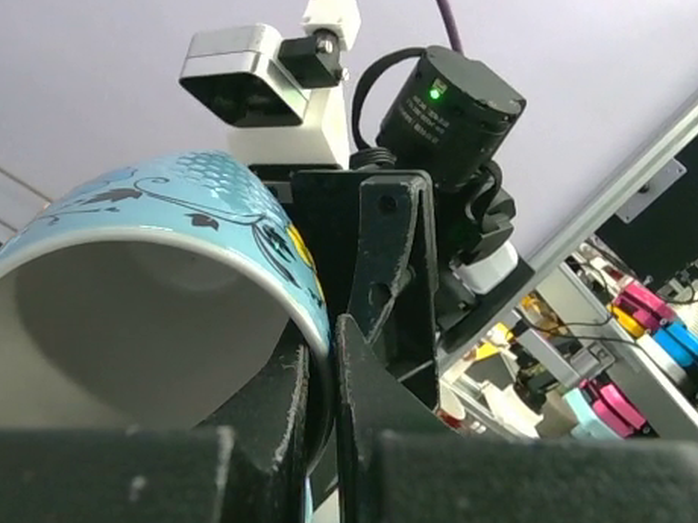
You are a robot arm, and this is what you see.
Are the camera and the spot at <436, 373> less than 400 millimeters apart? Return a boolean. True
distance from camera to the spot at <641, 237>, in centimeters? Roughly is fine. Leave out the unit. 91
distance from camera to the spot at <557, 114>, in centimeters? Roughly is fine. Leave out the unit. 74
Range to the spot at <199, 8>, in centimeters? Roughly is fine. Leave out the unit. 67
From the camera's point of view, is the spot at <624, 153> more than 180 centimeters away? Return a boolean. False
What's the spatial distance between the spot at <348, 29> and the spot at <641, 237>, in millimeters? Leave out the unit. 798
